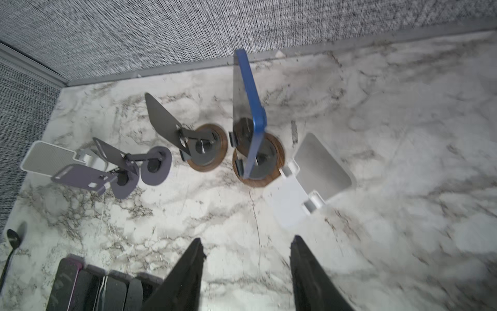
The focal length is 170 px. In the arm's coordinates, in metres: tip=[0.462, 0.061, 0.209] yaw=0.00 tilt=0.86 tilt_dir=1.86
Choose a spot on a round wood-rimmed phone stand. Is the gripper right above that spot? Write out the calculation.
Round wood-rimmed phone stand: at (271, 179)
Spot straight below the gripper: (280, 226)
Error right in the picture ≈ -0.008 m
Error up in the picture ≈ 0.068 m
Picture right, in the arm's axes = (cos(yaw), sin(yaw)) = (cos(0.00), sin(0.00)) = (1.000, 0.000)
Picture up, in the arm's axes = (-sin(yaw), cos(yaw)) = (0.000, 1.000)
Move = error right · picture right + error up · picture up = -0.008 · (1.000, 0.000) + 0.068 · (0.000, 1.000) = (-0.008, 0.068) m
Goal = tip + move = (0.462, 0.061) + (-0.008, 0.068) = (0.454, 0.129) m
Distance to move = √((-0.008)² + 0.068²) = 0.068 m
Lined up (within 0.02 m)? 0.068 ≥ 0.02, so no
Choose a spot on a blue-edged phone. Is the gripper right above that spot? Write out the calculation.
Blue-edged phone: at (251, 113)
Spot straight below the gripper: (280, 226)
Error right in the picture ≈ 0.010 m (measured in the arm's xy plane; from this camera angle, the point appears left of the landing spot)
Error up in the picture ≈ 0.074 m
Picture right, in the arm's axes = (cos(yaw), sin(yaw)) = (cos(0.00), sin(0.00)) = (1.000, 0.000)
Picture up, in the arm's axes = (-sin(yaw), cos(yaw)) = (0.000, 1.000)
Move = error right · picture right + error up · picture up = 0.010 · (1.000, 0.000) + 0.074 · (0.000, 1.000) = (0.010, 0.074) m
Goal = tip + move = (0.462, 0.061) + (0.010, 0.074) = (0.472, 0.135) m
Distance to move = √(0.010² + 0.074²) = 0.075 m
Lined up (within 0.02 m)? 0.075 ≥ 0.02, so no
